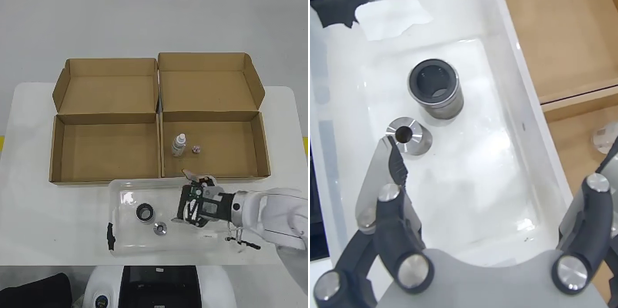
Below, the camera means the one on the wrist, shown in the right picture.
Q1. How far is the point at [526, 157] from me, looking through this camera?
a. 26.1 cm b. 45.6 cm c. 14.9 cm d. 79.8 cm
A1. a

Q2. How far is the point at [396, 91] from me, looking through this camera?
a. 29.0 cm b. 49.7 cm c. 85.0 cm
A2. a

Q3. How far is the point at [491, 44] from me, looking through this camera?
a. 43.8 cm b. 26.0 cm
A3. b

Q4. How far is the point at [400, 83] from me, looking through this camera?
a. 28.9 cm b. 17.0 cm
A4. a

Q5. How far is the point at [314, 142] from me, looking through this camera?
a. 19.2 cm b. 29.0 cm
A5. a

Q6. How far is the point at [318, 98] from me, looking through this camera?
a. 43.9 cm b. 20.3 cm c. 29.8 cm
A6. b

